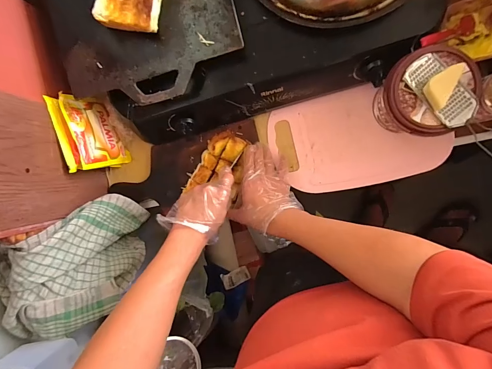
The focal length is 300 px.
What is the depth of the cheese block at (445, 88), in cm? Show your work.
Edge pixels: (464, 63), (428, 104)
Physical span ≈ 7.8 cm
Span in the image = √((464 - 428)² + (104 - 63)²) = 55 px
Depth = focal length × physical span / span in the image = 300 × 7.8 / 55 = 42.5 cm
